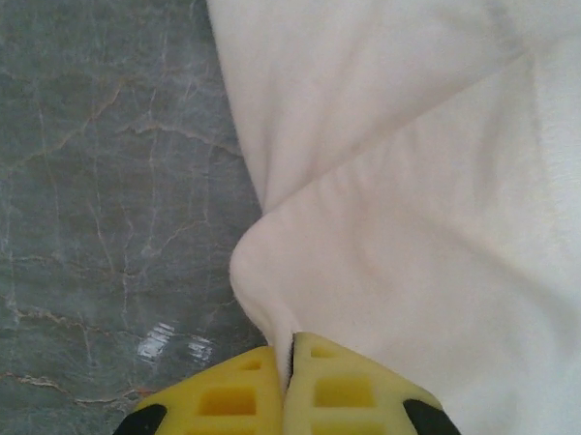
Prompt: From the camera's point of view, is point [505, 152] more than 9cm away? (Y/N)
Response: Y.

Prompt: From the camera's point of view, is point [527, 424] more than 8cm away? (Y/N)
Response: Y.

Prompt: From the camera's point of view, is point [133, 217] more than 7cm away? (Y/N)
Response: Y.

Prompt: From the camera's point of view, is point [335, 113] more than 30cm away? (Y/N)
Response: N.

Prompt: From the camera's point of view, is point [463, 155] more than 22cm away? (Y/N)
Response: N.

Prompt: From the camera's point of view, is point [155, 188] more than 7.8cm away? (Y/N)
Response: Y.

